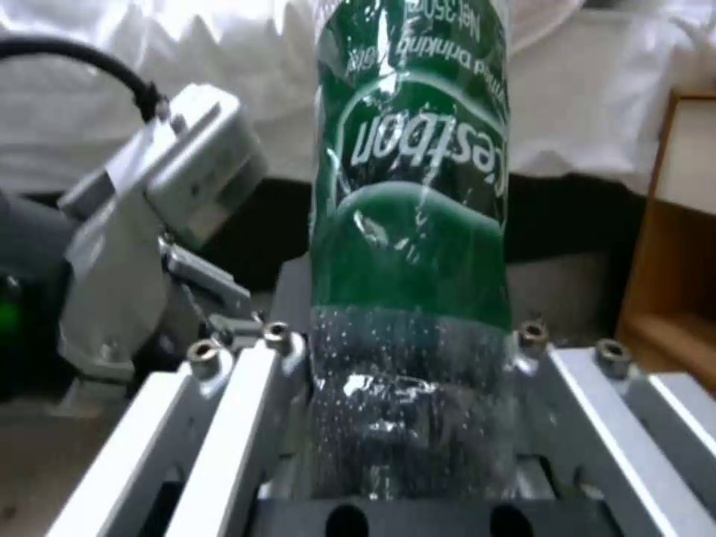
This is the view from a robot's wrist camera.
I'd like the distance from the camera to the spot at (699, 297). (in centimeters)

82.2

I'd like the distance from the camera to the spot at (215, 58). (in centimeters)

37.9

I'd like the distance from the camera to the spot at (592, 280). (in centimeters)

77.7

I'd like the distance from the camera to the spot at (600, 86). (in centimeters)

61.5

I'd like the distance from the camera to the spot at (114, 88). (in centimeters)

35.7

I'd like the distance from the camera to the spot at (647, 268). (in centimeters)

77.3

